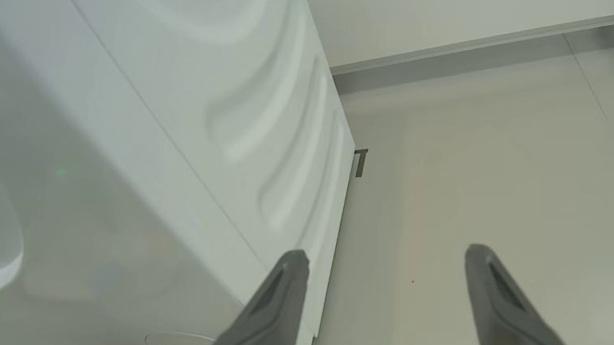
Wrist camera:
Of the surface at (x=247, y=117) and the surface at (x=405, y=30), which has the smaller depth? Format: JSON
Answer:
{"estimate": "surface at (x=247, y=117)"}
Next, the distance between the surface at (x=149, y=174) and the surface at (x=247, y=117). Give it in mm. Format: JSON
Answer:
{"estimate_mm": 141}
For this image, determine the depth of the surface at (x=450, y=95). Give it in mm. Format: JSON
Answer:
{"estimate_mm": 826}
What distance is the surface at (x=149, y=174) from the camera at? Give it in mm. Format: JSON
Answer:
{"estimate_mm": 290}
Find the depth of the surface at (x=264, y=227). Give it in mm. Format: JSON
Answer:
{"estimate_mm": 415}
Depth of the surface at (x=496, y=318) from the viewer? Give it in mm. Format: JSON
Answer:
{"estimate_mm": 76}
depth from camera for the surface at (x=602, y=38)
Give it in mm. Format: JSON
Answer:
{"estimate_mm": 787}
